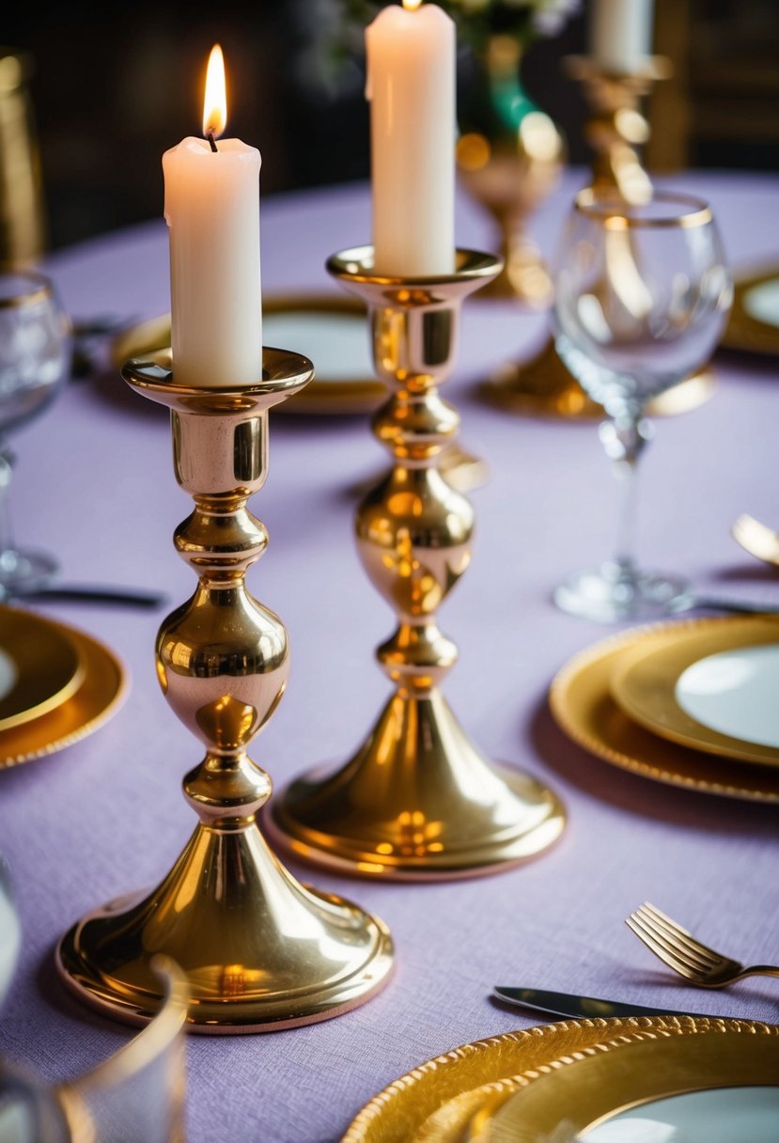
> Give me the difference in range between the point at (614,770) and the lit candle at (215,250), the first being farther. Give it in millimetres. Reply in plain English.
How much farther the point at (614,770) is than the lit candle at (215,250) from the camera: 191mm.
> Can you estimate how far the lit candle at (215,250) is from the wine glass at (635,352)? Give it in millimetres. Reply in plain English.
Measured point to point, the wine glass at (635,352) and the lit candle at (215,250) are 392mm apart.
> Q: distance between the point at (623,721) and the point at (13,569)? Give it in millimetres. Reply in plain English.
Measured point to point, the point at (623,721) and the point at (13,569) are 324mm apart.
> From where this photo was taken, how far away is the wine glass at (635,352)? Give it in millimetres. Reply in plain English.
By my estimate, the wine glass at (635,352) is 1062mm from the camera.
